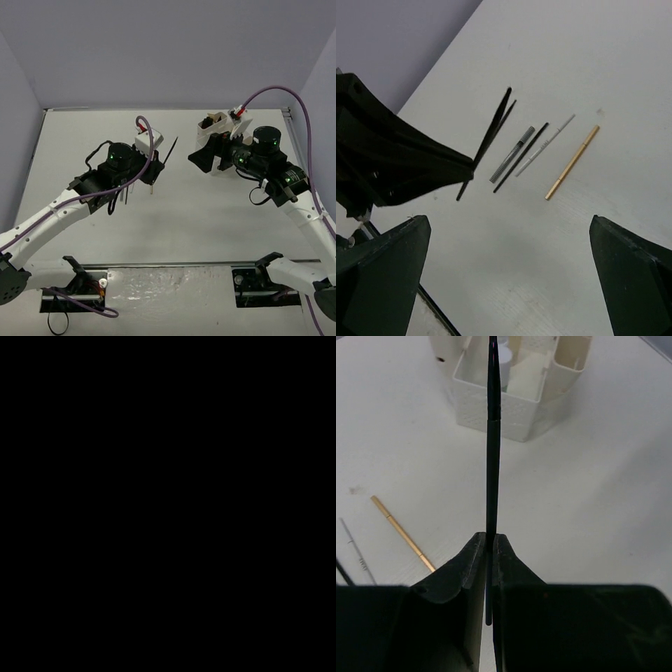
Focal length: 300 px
<question>How far ahead of the fingertips is the gold pencil @ column 571, row 162, measured along the gripper's pointing direction?</question>
<answer>267 mm</answer>
<question>I'm aiming for the gold pencil @ column 571, row 162: left or right from here?</question>
<answer>right</answer>
